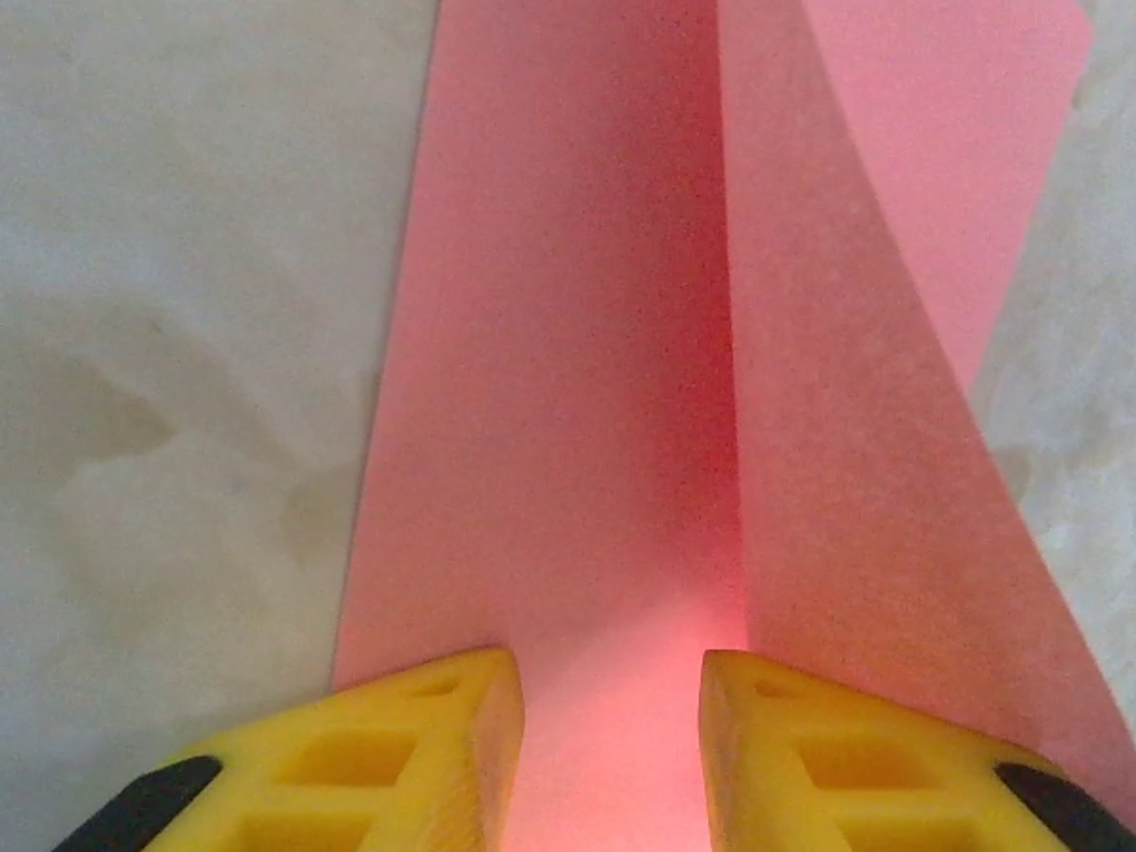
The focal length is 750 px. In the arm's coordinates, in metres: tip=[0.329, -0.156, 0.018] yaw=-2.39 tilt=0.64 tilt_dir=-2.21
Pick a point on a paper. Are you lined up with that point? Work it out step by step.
Paper: pixel (554, 499)
Where the gripper would land if it went straight down: (580, 662)
Offset right in the image: about -0.003 m
Offset up in the image: about 0.025 m
Image right, in the arm's axes = (cos(yaw), sin(yaw)) = (cos(-2.39), sin(-2.39)) = (-0.731, -0.683)
Image up, in the arm's axes = (-sin(yaw), cos(yaw)) = (0.683, -0.731)
Move = offset right * image right + offset up * image up = -0.003 * (-0.731, -0.683) + 0.025 * (0.683, -0.731) = (0.019, -0.016) m
Target = tip + move = (0.329, -0.156) + (0.019, -0.016) = (0.348, -0.172) m
Length of the move = sqrt(0.019^2 + (-0.016)^2) = 0.025 m
Lined up (within 0.02 m)? 0.025 >= 0.02, so no
